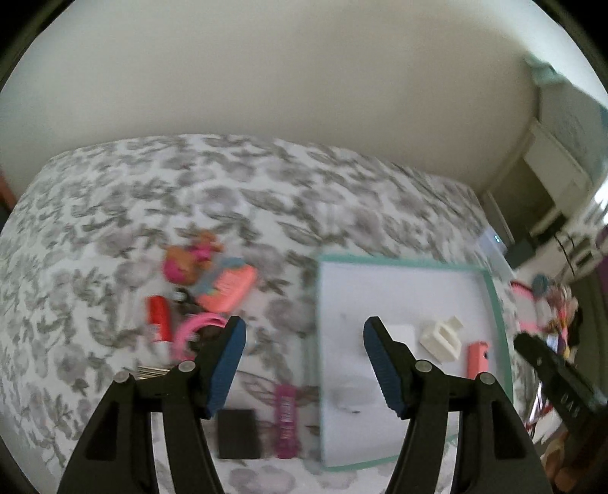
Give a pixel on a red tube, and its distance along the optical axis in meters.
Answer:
(159, 317), 0.204 meters

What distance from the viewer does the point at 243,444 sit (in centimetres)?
15.3

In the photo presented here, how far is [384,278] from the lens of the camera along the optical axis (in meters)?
0.285

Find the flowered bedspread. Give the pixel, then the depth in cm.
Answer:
(190,198), 30.9 cm

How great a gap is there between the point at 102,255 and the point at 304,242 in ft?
0.969

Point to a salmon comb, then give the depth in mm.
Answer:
(228, 291), 232 mm

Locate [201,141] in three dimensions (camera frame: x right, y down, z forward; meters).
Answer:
(-0.202, -0.236, 0.388)

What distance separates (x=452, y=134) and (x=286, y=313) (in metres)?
0.517

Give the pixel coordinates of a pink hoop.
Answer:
(194, 327)

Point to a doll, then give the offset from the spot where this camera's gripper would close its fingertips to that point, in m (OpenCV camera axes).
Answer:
[182,262], offset (-0.128, -0.033, 0.097)

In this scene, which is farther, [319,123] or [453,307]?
[319,123]

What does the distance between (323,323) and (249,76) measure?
444 millimetres

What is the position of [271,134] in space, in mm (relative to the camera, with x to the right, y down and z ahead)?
(-66, -264, 434)

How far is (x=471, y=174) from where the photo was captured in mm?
469

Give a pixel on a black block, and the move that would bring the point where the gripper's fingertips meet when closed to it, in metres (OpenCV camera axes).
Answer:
(239, 433), offset (-0.055, 0.116, 0.027)

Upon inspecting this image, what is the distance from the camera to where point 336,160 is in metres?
0.404

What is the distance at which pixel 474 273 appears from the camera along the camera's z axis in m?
0.301

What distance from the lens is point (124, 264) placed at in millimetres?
243

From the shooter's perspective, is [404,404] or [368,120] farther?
[368,120]

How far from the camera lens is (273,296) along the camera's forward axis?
0.847ft

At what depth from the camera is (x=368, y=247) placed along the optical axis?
31.2 centimetres

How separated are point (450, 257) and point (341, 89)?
0.362m

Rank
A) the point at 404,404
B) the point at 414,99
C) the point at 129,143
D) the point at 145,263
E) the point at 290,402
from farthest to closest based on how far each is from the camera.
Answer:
the point at 129,143, the point at 414,99, the point at 145,263, the point at 290,402, the point at 404,404
